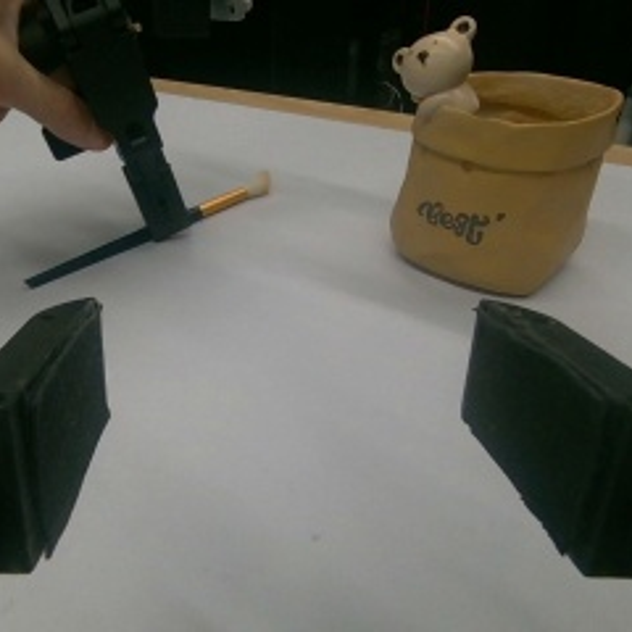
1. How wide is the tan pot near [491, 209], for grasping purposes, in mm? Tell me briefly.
The real width of the tan pot near [491, 209] is roughly 72 millimetres.
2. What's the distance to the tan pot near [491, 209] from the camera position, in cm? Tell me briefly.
The camera sees the tan pot near [491, 209] at a depth of 22.8 centimetres.
